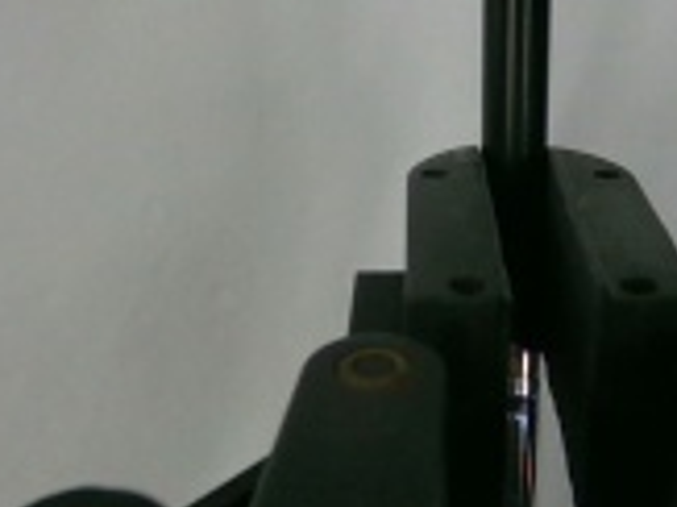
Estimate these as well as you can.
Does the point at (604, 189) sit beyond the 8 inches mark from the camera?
no
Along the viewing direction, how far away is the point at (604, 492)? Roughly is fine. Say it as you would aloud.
three inches
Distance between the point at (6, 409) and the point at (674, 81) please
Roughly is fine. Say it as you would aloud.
five inches
